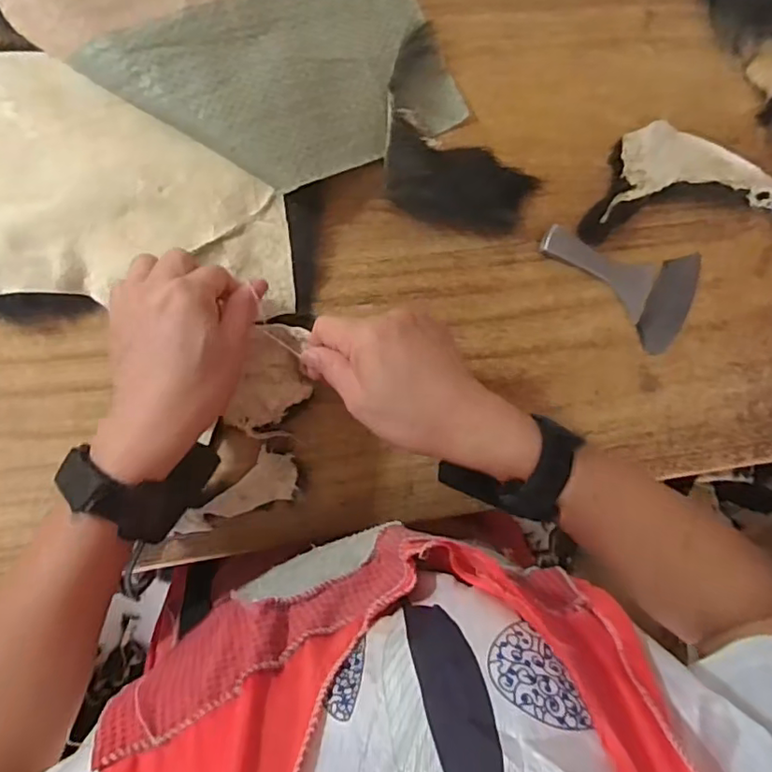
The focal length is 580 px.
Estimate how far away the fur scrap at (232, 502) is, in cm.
43.5
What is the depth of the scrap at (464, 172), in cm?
44.7
